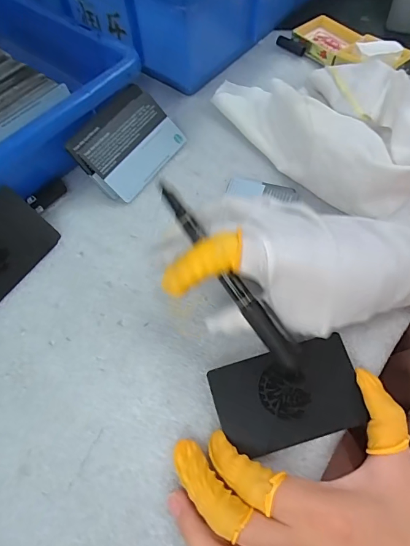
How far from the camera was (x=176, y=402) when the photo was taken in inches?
9.41

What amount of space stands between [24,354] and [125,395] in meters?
0.076

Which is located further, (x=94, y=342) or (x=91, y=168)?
(x=91, y=168)

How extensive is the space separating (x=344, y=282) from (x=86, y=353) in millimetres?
168

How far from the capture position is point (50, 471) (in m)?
0.222

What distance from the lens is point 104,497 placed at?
8.49 inches

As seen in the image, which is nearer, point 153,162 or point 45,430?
point 45,430

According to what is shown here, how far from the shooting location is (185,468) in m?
0.208

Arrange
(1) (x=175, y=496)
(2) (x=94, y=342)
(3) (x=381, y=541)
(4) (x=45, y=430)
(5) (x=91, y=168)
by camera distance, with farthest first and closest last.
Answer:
(5) (x=91, y=168), (2) (x=94, y=342), (4) (x=45, y=430), (1) (x=175, y=496), (3) (x=381, y=541)

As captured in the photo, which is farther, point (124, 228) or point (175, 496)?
point (124, 228)

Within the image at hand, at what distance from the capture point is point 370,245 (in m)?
0.219

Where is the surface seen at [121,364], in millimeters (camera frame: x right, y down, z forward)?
(-55, 60, 251)

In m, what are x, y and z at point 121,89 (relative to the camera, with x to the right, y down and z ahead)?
(-0.067, -0.147, 0.308)

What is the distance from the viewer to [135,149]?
319 millimetres

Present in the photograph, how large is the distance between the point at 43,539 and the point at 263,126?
0.332 metres

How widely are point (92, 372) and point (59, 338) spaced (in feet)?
0.113

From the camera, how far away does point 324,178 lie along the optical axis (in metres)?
0.290

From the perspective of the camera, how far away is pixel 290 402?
8.96 inches

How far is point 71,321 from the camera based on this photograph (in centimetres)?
26.7

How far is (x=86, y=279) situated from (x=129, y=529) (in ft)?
0.526

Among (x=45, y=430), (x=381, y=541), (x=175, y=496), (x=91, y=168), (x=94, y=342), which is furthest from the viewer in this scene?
(x=91, y=168)

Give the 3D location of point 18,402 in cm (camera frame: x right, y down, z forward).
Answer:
(-11.7, 8.1, 24.1)

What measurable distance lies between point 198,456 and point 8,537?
11.0 cm
